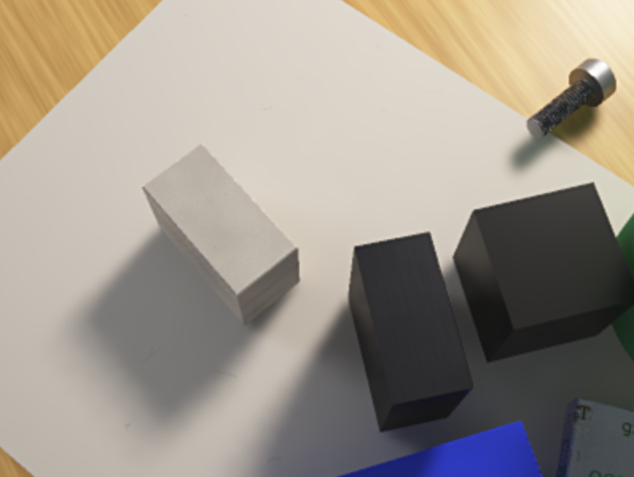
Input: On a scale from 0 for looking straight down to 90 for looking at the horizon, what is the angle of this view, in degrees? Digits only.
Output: 23
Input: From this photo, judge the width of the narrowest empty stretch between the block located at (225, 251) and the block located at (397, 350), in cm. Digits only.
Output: 2.4
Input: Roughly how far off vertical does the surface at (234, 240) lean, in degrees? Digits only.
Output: 90
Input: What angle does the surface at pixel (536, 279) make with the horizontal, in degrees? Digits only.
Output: 0
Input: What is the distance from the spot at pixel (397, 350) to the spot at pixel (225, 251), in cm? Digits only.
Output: 8.9
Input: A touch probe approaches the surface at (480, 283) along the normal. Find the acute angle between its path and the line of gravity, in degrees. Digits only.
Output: 90
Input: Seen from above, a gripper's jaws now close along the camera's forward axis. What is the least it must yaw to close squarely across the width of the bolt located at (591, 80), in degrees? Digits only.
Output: 40
